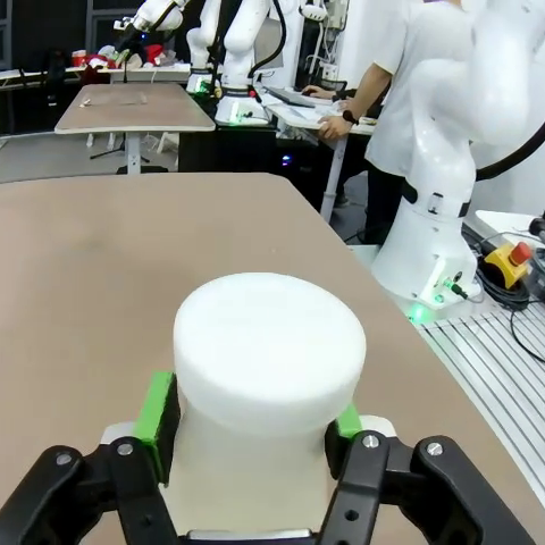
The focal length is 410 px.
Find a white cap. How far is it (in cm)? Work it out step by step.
Position in the image: (269, 346)
Opposite edges: (175, 355), (365, 355)
Span in the image = 365 - 175 = 190 px
Real span ~ 5.2 cm
Distance from the camera = focal length * real span / span in the image = 410 * 5.2 / 190 = 11.2 cm
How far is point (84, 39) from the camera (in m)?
3.615
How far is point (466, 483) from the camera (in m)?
0.083
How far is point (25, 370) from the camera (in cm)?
29.2
